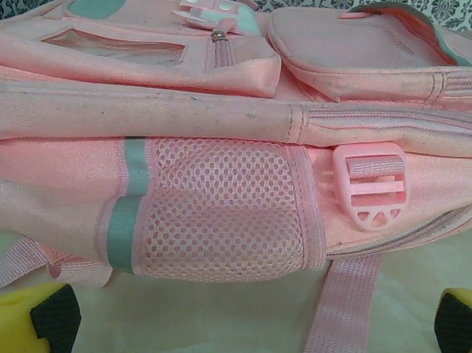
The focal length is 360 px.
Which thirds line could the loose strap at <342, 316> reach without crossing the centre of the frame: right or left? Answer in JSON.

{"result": "right"}

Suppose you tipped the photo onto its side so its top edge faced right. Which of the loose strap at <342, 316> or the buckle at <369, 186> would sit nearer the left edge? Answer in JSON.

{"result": "the loose strap"}

